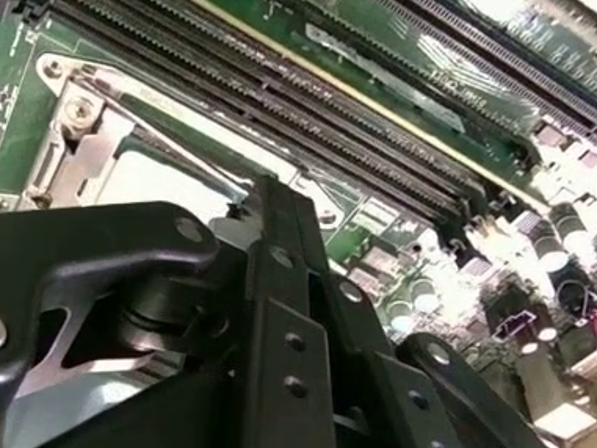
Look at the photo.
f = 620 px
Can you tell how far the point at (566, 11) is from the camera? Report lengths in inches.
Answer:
Approximately 3.7 inches.
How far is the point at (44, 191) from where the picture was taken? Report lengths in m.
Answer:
Approximately 0.191 meters.
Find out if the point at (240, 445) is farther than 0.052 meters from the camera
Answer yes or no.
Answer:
Yes.
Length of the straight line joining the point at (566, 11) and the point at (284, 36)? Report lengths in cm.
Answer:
Approximately 6.3 centimeters.
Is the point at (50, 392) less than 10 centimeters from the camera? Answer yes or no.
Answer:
No.
